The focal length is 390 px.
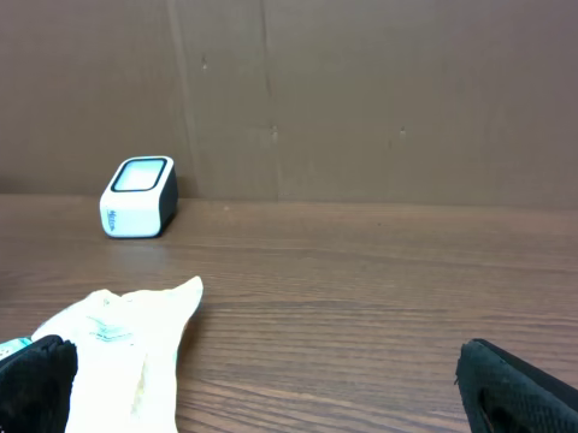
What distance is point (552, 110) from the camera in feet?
1.690

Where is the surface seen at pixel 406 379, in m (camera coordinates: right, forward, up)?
(0.093, 0.313, -0.130)

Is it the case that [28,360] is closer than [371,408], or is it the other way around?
[28,360]

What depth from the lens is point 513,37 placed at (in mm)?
490

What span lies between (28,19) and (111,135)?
224 mm

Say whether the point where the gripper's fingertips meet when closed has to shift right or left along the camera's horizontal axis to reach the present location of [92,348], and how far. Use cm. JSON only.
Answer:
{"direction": "left", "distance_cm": 16.0}

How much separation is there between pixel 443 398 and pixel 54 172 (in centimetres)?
76.6

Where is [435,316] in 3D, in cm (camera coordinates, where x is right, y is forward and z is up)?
(13.9, 37.6, -9.6)

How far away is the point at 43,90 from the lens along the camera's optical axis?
2.215ft

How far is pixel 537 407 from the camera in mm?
70

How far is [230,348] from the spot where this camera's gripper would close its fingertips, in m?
0.277

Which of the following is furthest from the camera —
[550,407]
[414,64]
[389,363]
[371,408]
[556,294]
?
[414,64]

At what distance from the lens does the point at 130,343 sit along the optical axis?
0.325m

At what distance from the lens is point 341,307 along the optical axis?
0.396m

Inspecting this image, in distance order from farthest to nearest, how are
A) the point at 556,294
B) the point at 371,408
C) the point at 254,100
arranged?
the point at 254,100, the point at 556,294, the point at 371,408

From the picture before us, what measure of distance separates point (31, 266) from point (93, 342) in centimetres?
25.5

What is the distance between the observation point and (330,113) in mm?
579

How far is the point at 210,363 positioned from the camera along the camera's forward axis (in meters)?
0.337

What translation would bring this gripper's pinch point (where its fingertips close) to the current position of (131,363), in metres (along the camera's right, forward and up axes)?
(-0.116, 0.198, -0.078)

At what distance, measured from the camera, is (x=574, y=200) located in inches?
21.86

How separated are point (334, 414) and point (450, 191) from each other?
408 millimetres

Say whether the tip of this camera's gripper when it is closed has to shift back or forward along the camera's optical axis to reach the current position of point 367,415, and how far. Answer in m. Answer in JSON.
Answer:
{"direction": "forward", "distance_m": 0.191}

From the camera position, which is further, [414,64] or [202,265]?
[414,64]

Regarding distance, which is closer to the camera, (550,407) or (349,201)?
(550,407)

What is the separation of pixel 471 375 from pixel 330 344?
0.271 meters

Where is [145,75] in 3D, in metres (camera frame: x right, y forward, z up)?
(-0.232, 0.618, 0.228)

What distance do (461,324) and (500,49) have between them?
35.5cm
